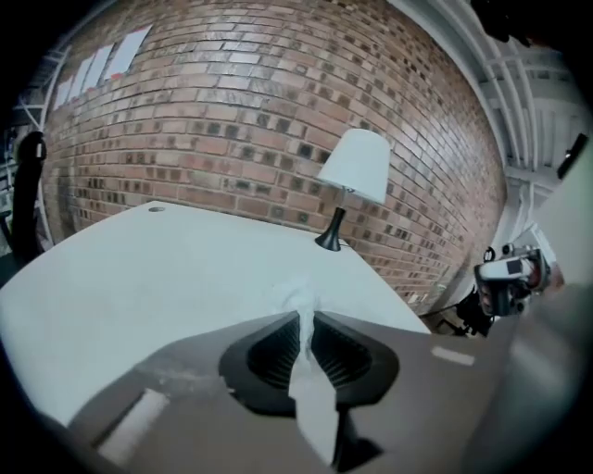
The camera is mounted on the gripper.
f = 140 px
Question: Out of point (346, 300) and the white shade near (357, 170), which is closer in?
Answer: Point (346, 300)

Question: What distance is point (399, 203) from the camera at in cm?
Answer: Around 59.3 cm

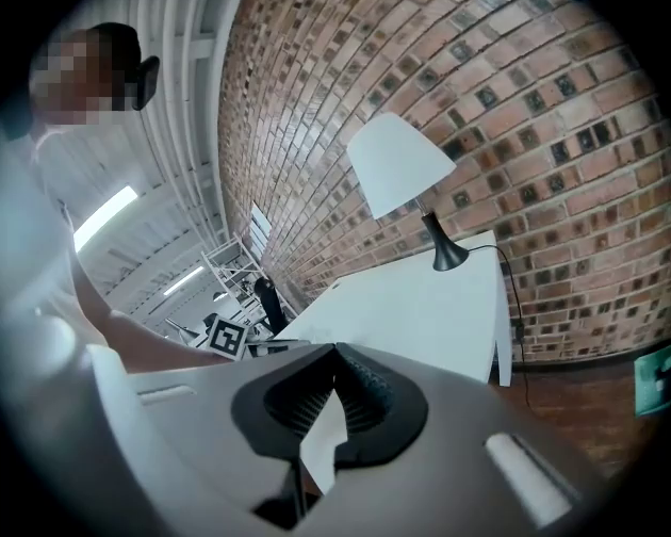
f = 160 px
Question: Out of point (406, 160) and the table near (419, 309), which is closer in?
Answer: Point (406, 160)

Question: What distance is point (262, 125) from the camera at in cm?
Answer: Around 63.6 cm

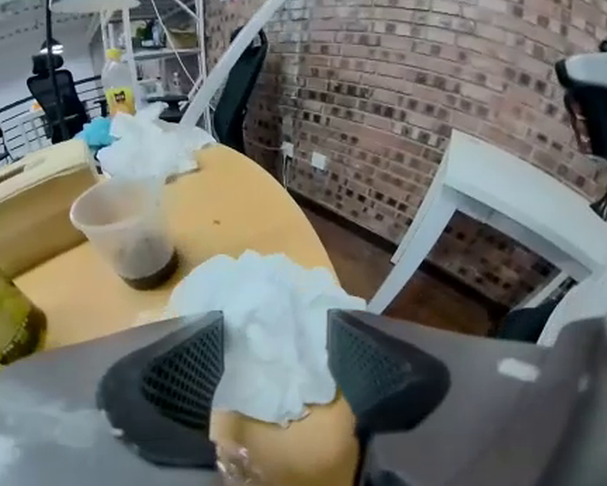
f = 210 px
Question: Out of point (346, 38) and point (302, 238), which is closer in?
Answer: Point (302, 238)

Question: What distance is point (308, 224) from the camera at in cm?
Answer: Around 23.0 cm

